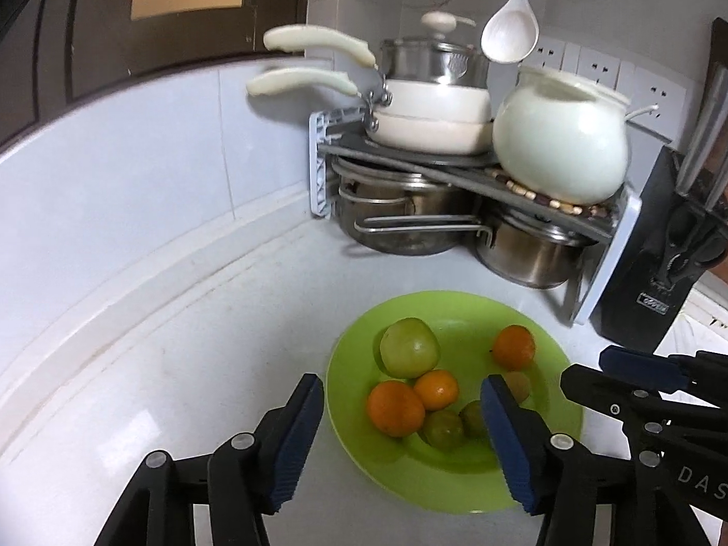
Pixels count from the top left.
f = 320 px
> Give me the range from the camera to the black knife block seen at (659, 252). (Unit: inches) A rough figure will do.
10 inches or so.
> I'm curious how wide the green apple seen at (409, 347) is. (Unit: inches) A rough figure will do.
2 inches
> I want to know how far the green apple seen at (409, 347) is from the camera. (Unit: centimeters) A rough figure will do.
Somewhere near 24 centimeters.
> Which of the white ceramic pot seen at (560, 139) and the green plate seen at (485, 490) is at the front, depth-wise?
Should be the green plate.
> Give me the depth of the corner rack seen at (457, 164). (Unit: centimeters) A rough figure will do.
32 centimeters from the camera.
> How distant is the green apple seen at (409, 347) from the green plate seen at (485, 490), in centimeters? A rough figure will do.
I'd say 12 centimeters.
